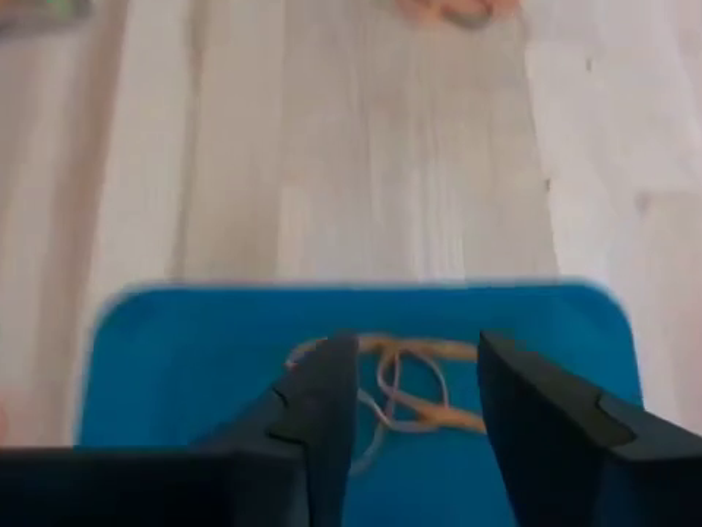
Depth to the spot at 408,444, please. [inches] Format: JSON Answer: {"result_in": 8.2}
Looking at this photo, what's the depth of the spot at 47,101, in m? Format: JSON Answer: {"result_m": 0.277}
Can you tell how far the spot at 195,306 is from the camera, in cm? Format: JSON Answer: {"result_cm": 17.8}
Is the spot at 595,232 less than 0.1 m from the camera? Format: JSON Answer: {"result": false}
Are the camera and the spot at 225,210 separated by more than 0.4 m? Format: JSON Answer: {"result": false}
